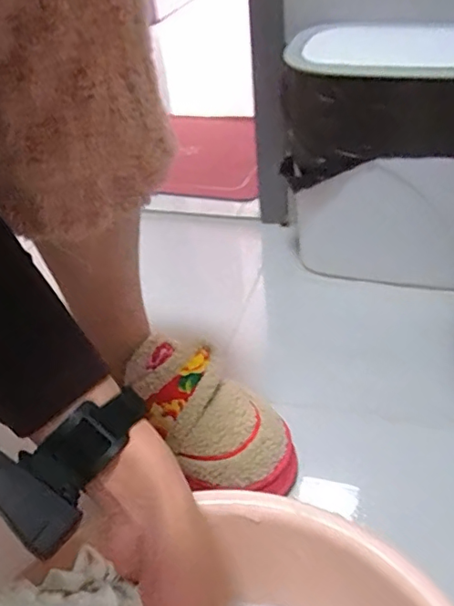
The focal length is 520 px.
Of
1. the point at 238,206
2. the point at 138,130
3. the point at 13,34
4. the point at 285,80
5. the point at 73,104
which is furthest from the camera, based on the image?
the point at 238,206

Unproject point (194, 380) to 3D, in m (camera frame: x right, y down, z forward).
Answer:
(-0.030, 0.073, 0.488)

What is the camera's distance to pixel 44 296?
1.184ft

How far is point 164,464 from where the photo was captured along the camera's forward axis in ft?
0.999

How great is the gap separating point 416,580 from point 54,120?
0.352m

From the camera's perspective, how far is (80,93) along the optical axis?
313 millimetres

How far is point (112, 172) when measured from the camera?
351 millimetres

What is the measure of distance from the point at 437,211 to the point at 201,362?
362 mm

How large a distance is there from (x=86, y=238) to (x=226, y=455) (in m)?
0.226

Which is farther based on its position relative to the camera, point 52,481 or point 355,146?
point 355,146

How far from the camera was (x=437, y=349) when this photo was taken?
644 millimetres

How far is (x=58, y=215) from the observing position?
36.0cm

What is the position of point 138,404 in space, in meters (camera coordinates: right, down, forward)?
(-0.055, 0.064, 0.325)

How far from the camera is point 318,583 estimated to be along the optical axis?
0.358 m

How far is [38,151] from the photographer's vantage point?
0.327m

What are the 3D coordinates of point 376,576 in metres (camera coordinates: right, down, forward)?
(0.098, 0.179, 0.322)

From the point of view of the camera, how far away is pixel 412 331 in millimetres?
676

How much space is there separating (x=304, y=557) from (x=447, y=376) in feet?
1.110

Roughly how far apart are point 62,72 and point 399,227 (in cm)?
49.2

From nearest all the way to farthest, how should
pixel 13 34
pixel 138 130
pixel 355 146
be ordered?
pixel 13 34
pixel 138 130
pixel 355 146

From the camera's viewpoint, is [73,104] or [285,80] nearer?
[73,104]

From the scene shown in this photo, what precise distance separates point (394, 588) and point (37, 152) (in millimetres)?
347
